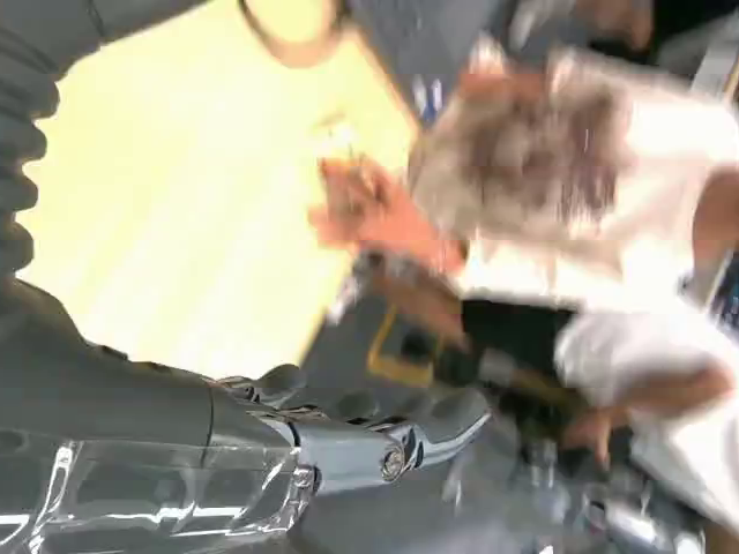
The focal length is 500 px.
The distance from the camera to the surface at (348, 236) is 59cm.
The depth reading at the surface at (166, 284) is 43cm.
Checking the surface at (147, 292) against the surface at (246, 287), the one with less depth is the surface at (147, 292).
